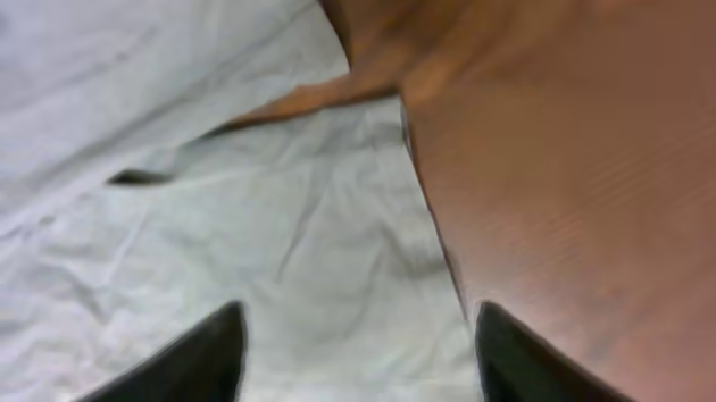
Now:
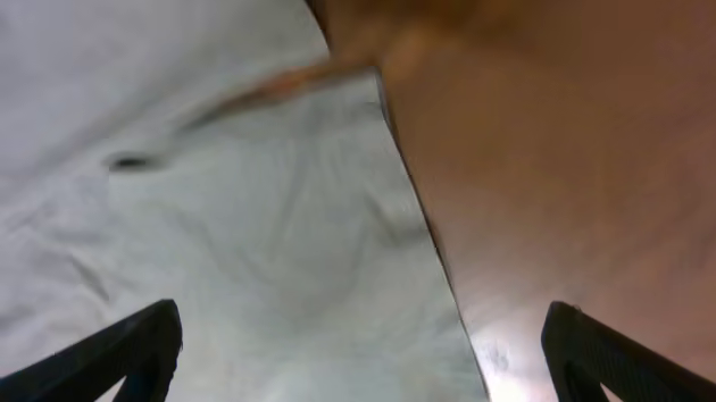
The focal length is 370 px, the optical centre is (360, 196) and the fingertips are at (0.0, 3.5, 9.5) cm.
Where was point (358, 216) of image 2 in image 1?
[372, 244]
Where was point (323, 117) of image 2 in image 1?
[340, 137]
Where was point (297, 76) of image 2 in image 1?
[314, 94]
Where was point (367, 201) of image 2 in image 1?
[383, 229]
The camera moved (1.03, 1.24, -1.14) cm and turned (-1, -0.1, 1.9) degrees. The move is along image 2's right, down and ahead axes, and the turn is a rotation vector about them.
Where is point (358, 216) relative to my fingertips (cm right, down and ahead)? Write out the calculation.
Same point in image 1: (372, 244)
Lens distortion: small
Without the rotation = (372, 244) rotated by (1, 0.1, -1.9) degrees = (374, 237)
Parallax in y = 237 - 216 = 21 px
Pixels from centre = 237 - 196 = 41 px
Depth = (focal length · move down - pixels from centre · move ahead) / parallax = (370 · 1.24 - 41 · (-1.14)) / 21 = (458.8 - (-46.74)) / 21 = 505.54 / 21 = 24.1 cm
Right of the camera = (x - centre x) · depth / focal length = (358 - 360) · 24.1 / 370 = -0.1 cm
Down from the camera = (y - centre y) · depth / focal length = (216 - 196) · 24.1 / 370 = 1.3 cm
Offset = (right, down, depth) - fingertips = (-0.1, 1.3, 24.1) - (0.0, 3.5, 9.5) = (-0.1, -2.2, 14.6) cm
Between the fingers? no
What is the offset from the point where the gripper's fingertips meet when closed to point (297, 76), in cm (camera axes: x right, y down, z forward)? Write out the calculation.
Same point in image 1: (314, 94)
Lens distortion: small
Without the rotation = (314, 94) rotated by (1, 0.1, -1.9) degrees = (311, 89)
Parallax in x = 311 - 297 = 14 px
Pixels from centre = 311 - 360 = -49 px
Depth = (focal length · move right - pixels from centre · move ahead) / parallax = (370 · 1.03 - (-49) · (-1.14)) / 14 = (381.1 - 55.86) / 14 = 325.24 / 14 = 23.2 cm
Right of the camera = (x - centre x) · depth / focal length = (297 - 360) · 23.2 / 370 = -4.0 cm
Down from the camera = (y - centre y) · depth / focal length = (76 - 196) · 23.2 / 370 = -7.5 cm
Offset = (right, down, depth) - fingertips = (-4.0, -7.5, 23.2) - (0.0, 3.5, 9.5) = (-4.0, -11.0, 13.7) cm
Between the fingers? no
